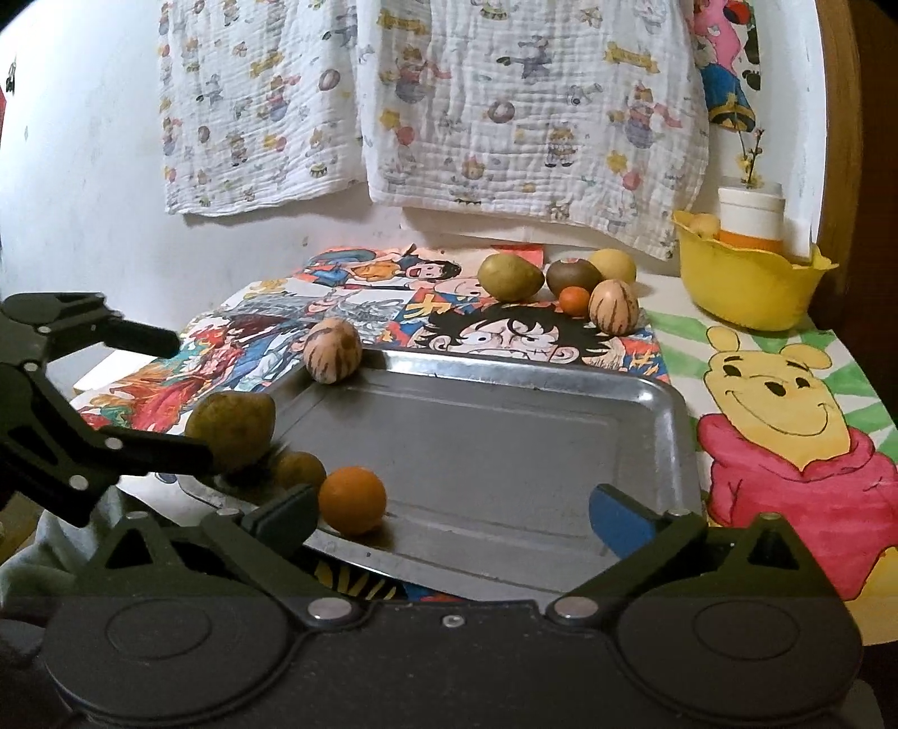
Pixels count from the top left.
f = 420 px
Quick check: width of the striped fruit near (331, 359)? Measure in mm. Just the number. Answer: 50
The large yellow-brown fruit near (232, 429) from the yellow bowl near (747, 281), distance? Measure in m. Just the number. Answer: 0.459
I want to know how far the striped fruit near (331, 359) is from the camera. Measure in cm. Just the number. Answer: 31.8
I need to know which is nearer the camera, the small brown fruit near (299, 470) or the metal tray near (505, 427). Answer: small brown fruit
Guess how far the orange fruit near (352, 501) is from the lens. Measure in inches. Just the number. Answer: 7.3
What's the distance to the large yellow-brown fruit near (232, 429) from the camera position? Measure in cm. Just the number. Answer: 21.9
